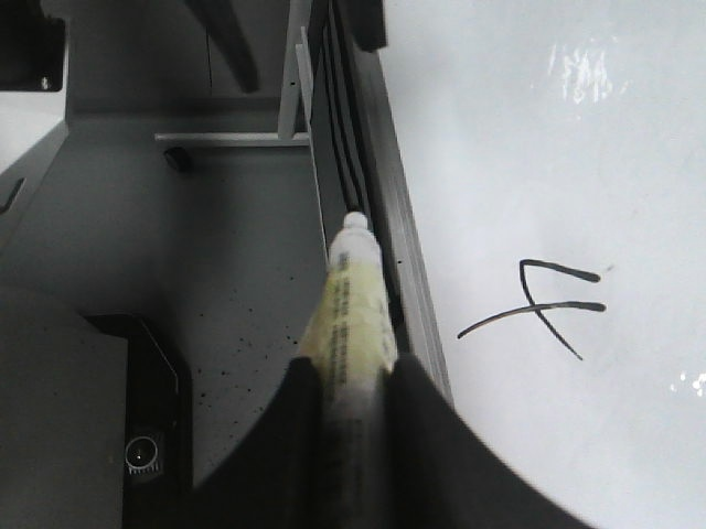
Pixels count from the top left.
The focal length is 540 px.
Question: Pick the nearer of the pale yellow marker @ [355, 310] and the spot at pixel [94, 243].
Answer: The pale yellow marker @ [355, 310]

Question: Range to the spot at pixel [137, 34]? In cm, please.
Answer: 104.3 cm

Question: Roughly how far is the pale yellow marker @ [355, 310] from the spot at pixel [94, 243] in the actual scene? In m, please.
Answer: 1.176 m

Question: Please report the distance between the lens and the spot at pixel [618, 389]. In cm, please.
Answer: 25.6 cm

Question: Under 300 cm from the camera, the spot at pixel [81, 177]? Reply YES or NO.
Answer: YES

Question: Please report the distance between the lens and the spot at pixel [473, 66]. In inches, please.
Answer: 13.6 in

